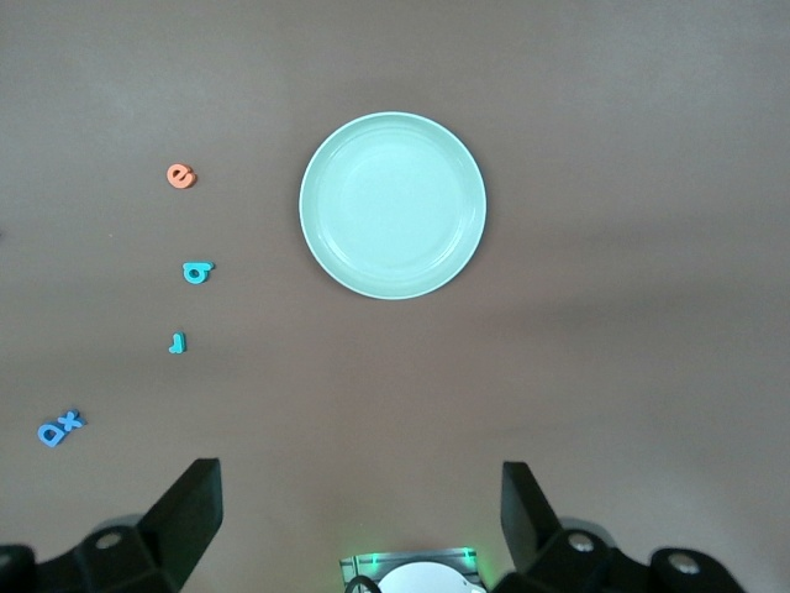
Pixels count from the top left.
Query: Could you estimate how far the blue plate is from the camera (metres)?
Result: 0.525
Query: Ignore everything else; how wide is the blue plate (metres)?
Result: 0.198
